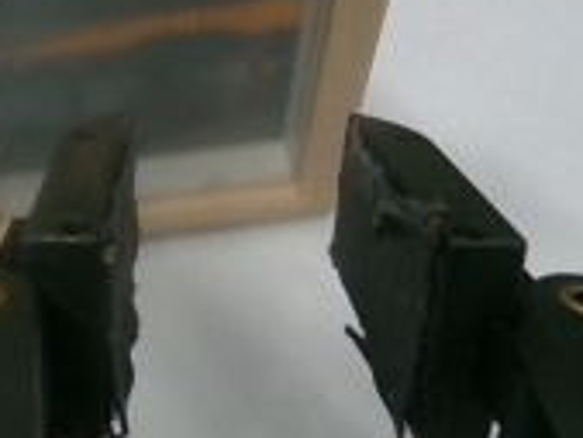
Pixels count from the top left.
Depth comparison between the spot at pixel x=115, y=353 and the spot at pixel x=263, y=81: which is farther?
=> the spot at pixel x=263, y=81
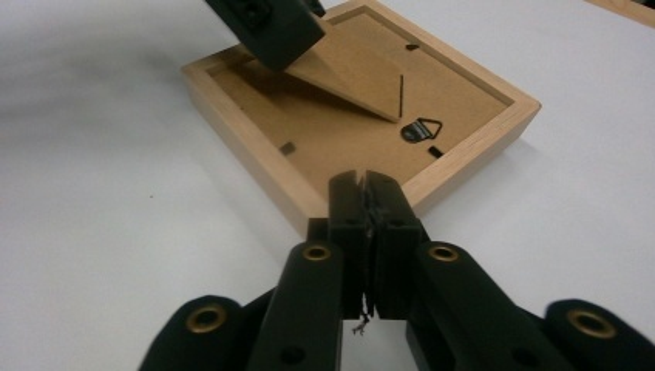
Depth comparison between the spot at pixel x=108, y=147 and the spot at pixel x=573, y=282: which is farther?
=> the spot at pixel x=108, y=147
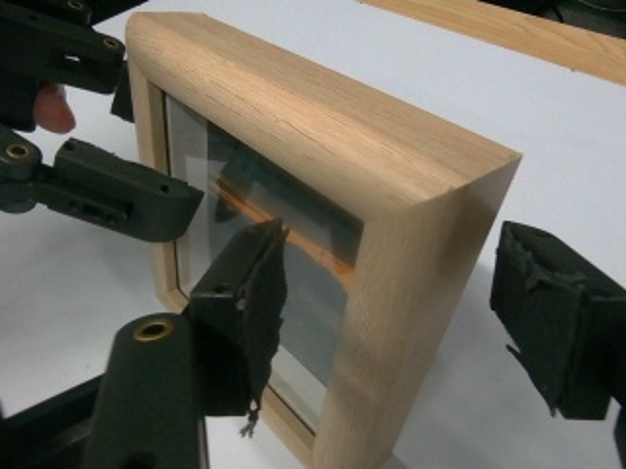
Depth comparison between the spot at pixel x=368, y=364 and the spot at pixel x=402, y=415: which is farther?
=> the spot at pixel x=402, y=415
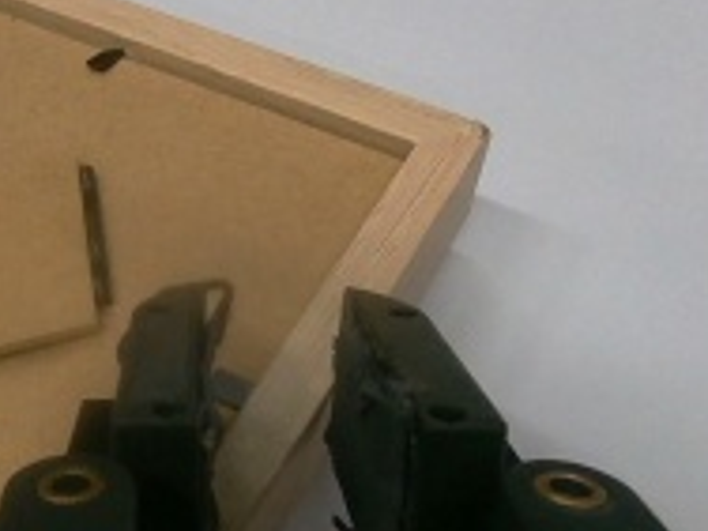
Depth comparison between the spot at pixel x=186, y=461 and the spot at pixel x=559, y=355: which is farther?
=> the spot at pixel x=559, y=355
